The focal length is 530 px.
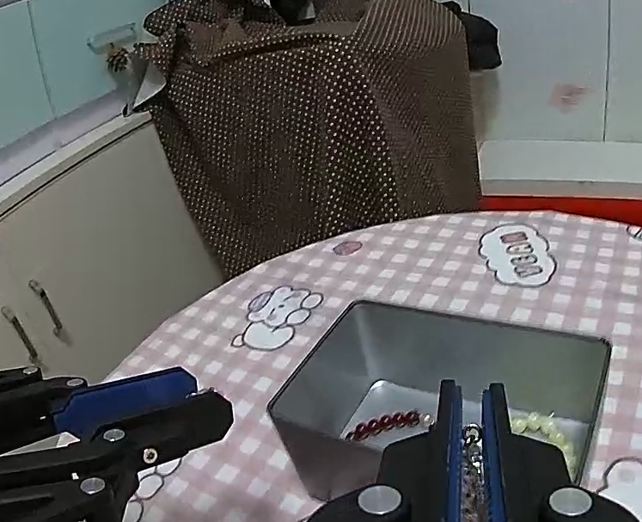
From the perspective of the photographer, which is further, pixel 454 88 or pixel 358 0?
pixel 358 0

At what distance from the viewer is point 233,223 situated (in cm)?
111.2

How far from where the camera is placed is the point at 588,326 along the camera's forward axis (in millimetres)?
325

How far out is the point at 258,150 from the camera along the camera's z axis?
96.6 cm

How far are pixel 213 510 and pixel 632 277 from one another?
33.7cm

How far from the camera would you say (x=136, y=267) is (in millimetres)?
999

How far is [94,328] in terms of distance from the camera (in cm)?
90.6

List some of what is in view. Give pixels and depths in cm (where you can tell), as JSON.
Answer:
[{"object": "chain", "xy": [475, 455]}, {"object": "tin", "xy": [465, 343], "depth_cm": 27.2}]

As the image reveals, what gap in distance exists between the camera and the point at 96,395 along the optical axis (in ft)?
0.59

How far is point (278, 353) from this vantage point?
1.260 feet

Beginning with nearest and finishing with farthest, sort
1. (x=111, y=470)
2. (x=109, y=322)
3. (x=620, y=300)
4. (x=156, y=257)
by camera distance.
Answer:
(x=111, y=470) → (x=620, y=300) → (x=109, y=322) → (x=156, y=257)

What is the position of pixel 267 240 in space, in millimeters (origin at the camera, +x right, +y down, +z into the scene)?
(-110, -42, 1089)

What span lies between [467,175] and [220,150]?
0.55 m

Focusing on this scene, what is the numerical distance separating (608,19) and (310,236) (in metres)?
1.00

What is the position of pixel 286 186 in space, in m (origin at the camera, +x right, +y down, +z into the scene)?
(-0.066, -0.137, 0.981)

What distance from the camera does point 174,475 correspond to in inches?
11.94

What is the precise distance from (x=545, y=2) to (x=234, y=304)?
1.26 meters

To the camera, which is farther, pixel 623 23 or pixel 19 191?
pixel 623 23
